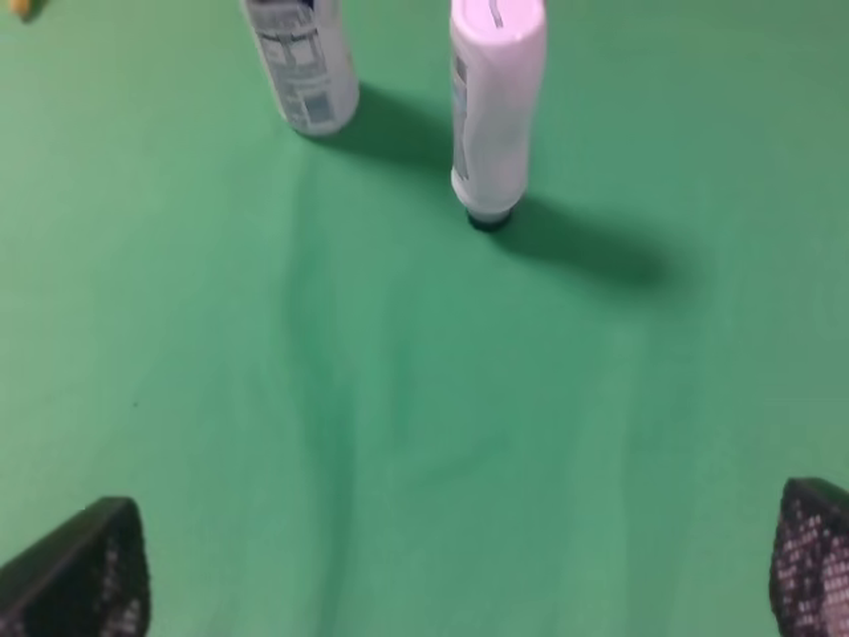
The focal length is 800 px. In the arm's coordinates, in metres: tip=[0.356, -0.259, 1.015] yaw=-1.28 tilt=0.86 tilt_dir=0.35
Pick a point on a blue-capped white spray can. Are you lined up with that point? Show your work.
Blue-capped white spray can: at (301, 63)
Spot straight below the gripper: below the picture
Offset right in the picture ≈ -0.077 m
Offset up in the picture ≈ 0.274 m
Picture right, in the arm's axes = (cos(yaw), sin(yaw)) = (cos(-1.28), sin(-1.28)) = (0.287, -0.958)
Picture up, in the arm's axes = (-sin(yaw), cos(yaw)) = (0.958, 0.287)
Move = offset right × picture right + offset up × picture up = -0.077 × (0.287, -0.958) + 0.274 × (0.958, 0.287) = (0.240, 0.152) m
New position = tip + move = (0.356, -0.259) + (0.240, 0.152) = (0.596, -0.107) m
Length of the move = √(0.240² + 0.152²) = 0.284 m
Lined up (within 0.02 m)? 0.284 ≥ 0.02, so no
